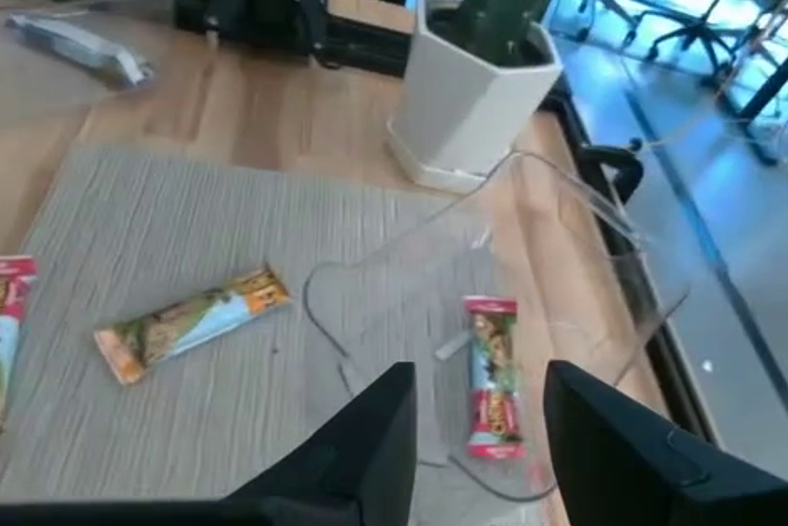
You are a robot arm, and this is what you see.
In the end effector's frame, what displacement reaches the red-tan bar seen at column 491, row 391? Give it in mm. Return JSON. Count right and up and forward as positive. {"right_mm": 33, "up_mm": -148, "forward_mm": 242}
